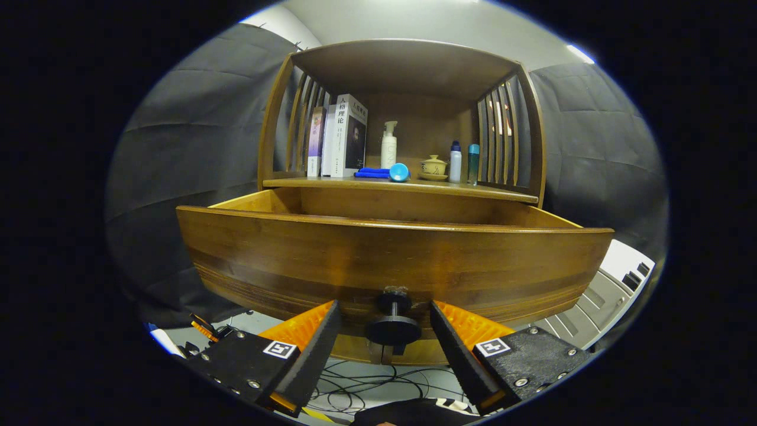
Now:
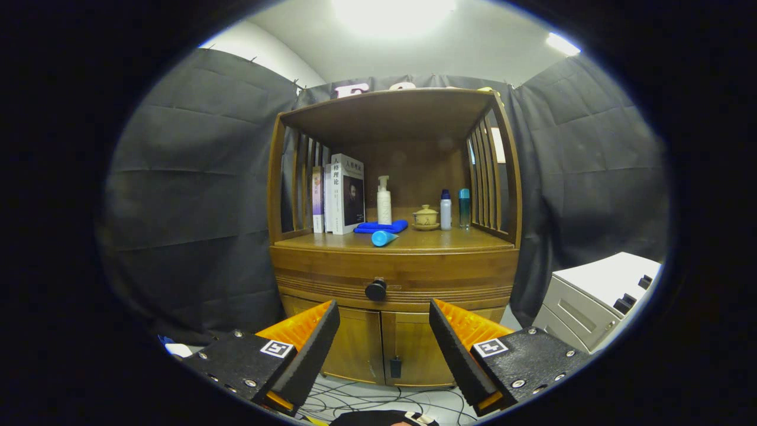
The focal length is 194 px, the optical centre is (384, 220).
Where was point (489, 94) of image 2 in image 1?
[513, 62]
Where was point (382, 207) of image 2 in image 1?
[387, 153]
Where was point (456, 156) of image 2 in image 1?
[466, 116]
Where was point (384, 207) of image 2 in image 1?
[389, 153]
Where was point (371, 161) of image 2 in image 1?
[374, 111]
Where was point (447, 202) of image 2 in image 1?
[457, 154]
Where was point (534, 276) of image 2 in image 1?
hidden
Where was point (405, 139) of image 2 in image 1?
[415, 92]
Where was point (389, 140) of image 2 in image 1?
[397, 92]
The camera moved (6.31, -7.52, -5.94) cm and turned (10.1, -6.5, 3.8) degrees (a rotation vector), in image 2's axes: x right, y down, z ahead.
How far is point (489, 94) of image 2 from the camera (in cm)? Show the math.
Match in image 1: (513, 62)
Lens distortion: too large to triangulate
Depth by eye ≈ 28.9 cm
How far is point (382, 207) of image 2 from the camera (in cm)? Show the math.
Match in image 1: (387, 153)
Lens distortion: too large to triangulate
Depth by eye ≈ 60.8 cm
